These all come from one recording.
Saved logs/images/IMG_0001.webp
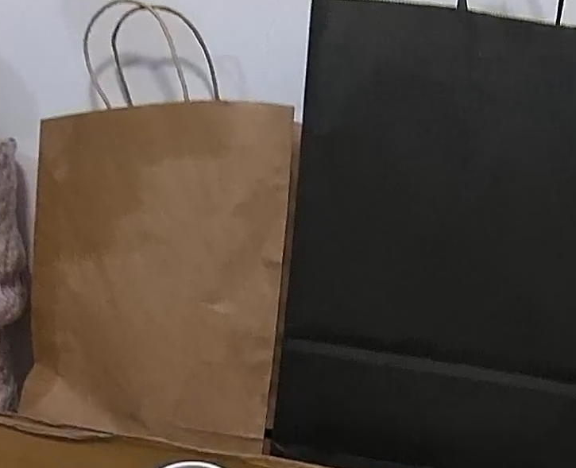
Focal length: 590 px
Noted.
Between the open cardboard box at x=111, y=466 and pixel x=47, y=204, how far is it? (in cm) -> 21.7
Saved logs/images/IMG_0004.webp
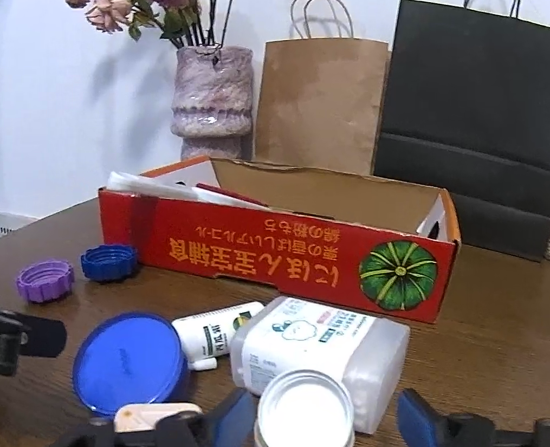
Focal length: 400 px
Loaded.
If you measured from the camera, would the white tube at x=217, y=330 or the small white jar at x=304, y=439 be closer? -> small white jar
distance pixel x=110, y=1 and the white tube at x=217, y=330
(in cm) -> 54.8
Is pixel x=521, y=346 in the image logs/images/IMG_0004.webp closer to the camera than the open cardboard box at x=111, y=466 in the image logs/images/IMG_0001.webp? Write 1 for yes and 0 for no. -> 1
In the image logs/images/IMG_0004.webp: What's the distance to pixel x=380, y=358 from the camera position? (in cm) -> 18.0
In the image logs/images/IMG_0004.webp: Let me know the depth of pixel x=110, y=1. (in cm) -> 51.5
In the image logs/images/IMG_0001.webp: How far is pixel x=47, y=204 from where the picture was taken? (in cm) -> 42.9
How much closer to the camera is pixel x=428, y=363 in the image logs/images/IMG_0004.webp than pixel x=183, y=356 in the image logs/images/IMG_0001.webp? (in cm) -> 12.5
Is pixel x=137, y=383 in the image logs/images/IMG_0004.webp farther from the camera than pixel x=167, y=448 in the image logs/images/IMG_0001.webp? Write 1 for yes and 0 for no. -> 0
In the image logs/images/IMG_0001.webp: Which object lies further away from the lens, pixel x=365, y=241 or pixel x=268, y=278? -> pixel x=268, y=278
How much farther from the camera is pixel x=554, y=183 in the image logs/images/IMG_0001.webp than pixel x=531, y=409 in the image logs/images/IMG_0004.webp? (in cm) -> 10.0
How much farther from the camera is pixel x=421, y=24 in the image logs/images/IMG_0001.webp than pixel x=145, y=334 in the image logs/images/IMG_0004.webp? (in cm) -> 10.2
